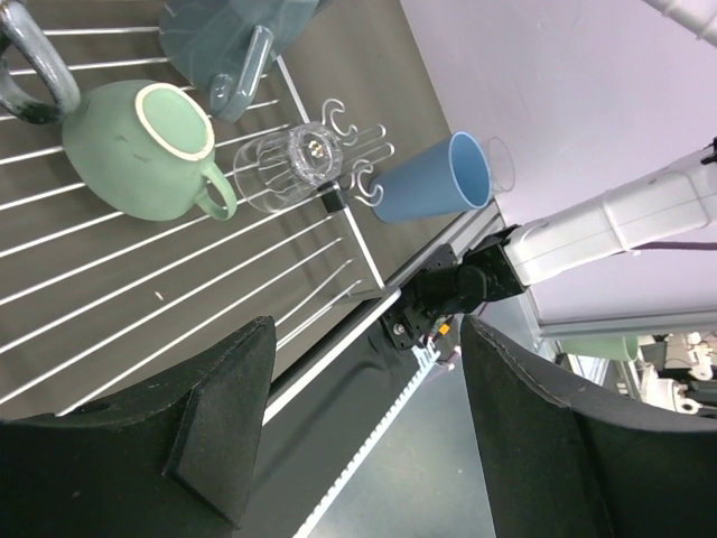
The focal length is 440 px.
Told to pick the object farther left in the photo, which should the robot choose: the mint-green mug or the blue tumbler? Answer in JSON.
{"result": "the mint-green mug"}
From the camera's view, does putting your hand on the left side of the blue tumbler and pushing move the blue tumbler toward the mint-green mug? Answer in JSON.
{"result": "no"}
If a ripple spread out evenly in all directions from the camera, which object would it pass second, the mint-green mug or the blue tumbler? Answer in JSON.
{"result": "the blue tumbler"}
